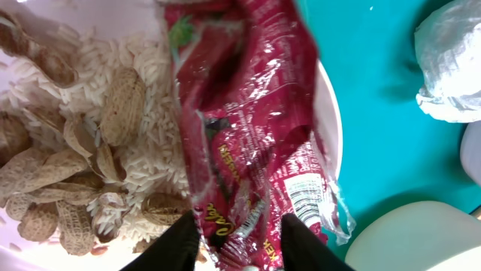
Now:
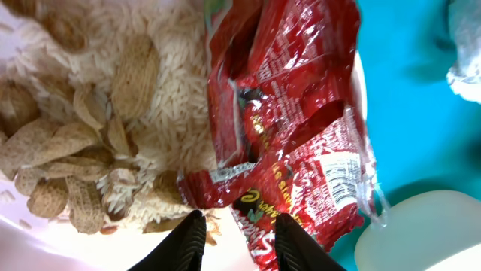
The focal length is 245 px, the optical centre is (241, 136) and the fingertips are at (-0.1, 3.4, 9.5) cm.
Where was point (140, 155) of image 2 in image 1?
[128, 179]
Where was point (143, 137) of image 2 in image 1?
[131, 161]
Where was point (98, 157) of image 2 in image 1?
[88, 183]
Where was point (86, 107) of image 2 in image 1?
[75, 137]
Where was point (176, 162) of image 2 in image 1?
[163, 185]
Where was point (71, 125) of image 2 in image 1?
[61, 153]
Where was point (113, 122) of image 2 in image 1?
[102, 149]
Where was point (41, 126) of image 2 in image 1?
[32, 156]
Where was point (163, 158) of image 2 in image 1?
[150, 181]
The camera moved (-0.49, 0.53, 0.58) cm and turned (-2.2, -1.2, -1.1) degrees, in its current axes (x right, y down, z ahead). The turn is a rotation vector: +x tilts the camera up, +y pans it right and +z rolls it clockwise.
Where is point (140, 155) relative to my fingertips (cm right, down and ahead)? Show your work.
Same point in image 1: (128, 179)
Lens distortion: small
Corrected for the turn = (128, 179) rotated by (2.2, 1.2, 1.1) degrees = (134, 167)
Shift in y = 167 − 155 = 12 px
Pixels from centre = 167 − 136 = 31 px
Depth = (focal length × move down − pixels from centre × move ahead) ÷ shift = (245 × 0.53 − 31 × 0.58) ÷ 12 = (129.85 − 17.98) ÷ 12 = 111.87 ÷ 12 = 9.3 cm
Right of the camera = (x − centre x) × depth ÷ focal length = (140 − 241) × 9.3 ÷ 245 = -3.8 cm
Down from the camera = (y − centre y) × depth ÷ focal length = (155 − 136) × 9.3 ÷ 245 = 0.7 cm
Offset = (right, down, depth) − fingertips = (-3.8, 0.7, 9.3) − (-0.1, 3.4, 9.5) = (-3.7, -2.7, -0.2) cm
Between the fingers? no
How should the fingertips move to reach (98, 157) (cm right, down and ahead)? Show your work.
Same point in image 1: (88, 183)
Lens distortion: small
Corrected for the turn = (88, 183) rotated by (2.2, 1.2, 1.1) degrees = (95, 170)
Shift in y = 170 − 157 = 13 px
Pixels from centre = 170 − 136 = 34 px
Depth = (focal length × move down − pixels from centre × move ahead) ÷ shift = (245 × 0.53 − 34 × 0.58) ÷ 13 = (129.85 − 19.72) ÷ 13 = 110.13 ÷ 13 = 8.5 cm
Right of the camera = (x − centre x) × depth ÷ focal length = (98 − 241) × 8.5 ÷ 245 = -5.0 cm
Down from the camera = (y − centre y) × depth ÷ focal length = (157 − 136) × 8.5 ÷ 245 = 0.7 cm
Offset = (right, down, depth) − fingertips = (-5.0, 0.7, 8.5) − (-0.1, 3.4, 9.5) = (-4.9, -2.7, -1.0) cm
Between the fingers? no
